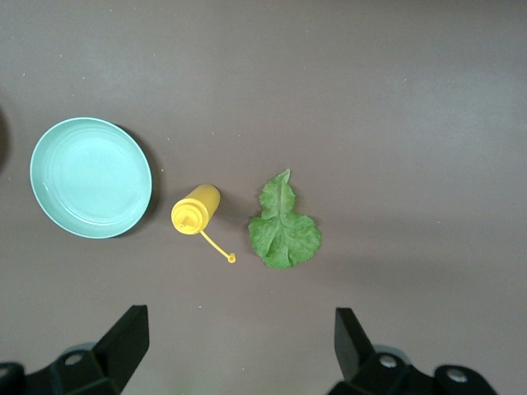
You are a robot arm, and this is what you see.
Q1. Can you estimate how wide the mint green plate actually is?
A1. 20 cm.

Q2. Between the yellow squeeze bottle and the leaf, which is nearer the lens?
A2. The yellow squeeze bottle.

Q3. Give me the depth of the mint green plate.
A3. 53 cm.

